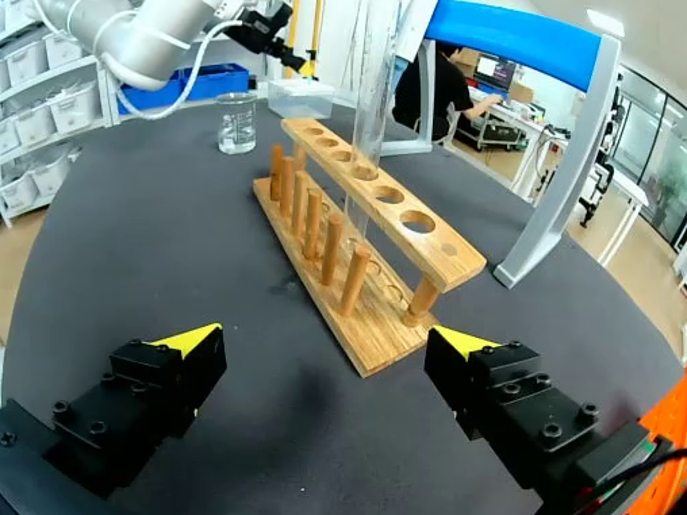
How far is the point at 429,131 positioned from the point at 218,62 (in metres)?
2.072

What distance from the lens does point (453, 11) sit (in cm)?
23.7

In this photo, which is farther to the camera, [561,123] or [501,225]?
[561,123]

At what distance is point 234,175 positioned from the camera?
0.339 m

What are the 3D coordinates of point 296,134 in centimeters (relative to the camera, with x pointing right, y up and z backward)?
(-4.3, 11.4, -24.4)

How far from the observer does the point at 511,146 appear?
3173mm

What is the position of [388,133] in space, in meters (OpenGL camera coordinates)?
(0.094, 0.248, -0.532)

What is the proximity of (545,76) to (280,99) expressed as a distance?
5943 mm

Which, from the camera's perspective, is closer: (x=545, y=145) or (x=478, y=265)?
(x=478, y=265)

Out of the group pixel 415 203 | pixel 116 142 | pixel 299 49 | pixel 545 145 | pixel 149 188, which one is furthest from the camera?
pixel 299 49

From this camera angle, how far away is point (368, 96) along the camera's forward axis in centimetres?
15.7

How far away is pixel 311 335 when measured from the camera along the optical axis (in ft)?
0.643

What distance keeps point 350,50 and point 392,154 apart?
7.726ft

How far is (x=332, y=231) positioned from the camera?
178 mm

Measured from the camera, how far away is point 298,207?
0.763 feet

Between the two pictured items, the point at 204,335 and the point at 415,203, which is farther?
the point at 415,203

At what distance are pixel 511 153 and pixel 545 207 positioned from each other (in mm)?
3812

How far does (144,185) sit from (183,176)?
57 millimetres

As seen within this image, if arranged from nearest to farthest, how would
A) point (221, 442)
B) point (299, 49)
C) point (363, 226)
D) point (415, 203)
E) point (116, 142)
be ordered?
point (221, 442)
point (415, 203)
point (363, 226)
point (116, 142)
point (299, 49)

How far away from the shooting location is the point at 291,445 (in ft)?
0.454

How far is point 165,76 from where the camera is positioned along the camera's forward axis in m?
0.259

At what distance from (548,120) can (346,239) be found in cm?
603.5

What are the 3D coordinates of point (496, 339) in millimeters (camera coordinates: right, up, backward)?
(129, -72, -208)
